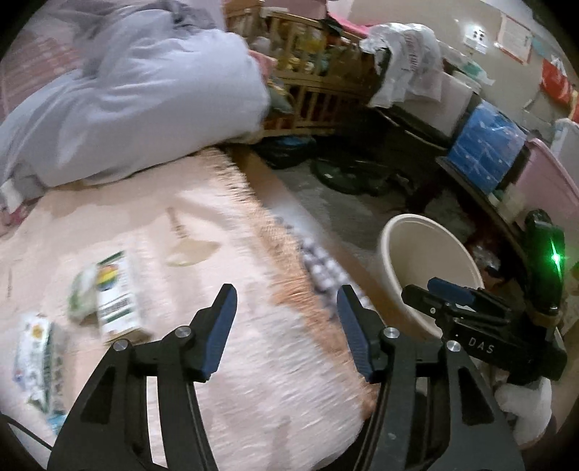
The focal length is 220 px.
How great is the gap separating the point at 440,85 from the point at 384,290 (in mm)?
1085

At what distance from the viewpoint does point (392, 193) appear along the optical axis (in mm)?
1296

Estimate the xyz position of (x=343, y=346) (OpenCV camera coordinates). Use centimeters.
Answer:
(5.8, 11.1, 20.1)

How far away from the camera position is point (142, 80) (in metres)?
0.20

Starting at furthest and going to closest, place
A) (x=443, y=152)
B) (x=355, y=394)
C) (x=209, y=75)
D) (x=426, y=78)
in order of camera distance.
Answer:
(x=443, y=152) → (x=426, y=78) → (x=209, y=75) → (x=355, y=394)

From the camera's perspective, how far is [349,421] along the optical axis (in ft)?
0.50

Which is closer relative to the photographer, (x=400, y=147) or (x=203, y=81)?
(x=203, y=81)

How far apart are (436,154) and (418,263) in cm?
85.2

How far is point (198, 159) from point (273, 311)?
0.26 m

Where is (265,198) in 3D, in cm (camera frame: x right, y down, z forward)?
(-3.2, -5.9, 34.1)

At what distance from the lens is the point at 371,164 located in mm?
1298

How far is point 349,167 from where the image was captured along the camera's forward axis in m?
1.28

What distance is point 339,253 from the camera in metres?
0.30

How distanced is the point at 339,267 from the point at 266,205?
5.64 inches

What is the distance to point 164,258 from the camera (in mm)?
243

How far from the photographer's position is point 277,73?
0.77 metres

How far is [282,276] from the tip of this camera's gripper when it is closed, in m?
0.11

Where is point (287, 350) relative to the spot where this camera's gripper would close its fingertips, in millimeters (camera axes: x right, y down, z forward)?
(1, 76, 65)

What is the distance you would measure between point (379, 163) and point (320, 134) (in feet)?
1.52

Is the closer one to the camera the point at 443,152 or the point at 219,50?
the point at 219,50

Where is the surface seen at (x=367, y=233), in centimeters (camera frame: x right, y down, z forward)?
(38.3, -1.5, 101.1)

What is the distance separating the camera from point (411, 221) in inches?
15.47

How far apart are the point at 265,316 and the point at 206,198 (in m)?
0.18

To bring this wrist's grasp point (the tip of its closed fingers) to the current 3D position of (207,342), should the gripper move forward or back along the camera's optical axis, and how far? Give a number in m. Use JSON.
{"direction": "back", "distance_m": 0.057}

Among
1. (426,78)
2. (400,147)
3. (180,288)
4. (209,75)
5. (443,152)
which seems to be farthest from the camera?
(400,147)

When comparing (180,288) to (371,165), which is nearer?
(180,288)

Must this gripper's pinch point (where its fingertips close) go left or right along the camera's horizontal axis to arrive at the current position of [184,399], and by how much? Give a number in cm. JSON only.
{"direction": "left", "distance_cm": 2.9}
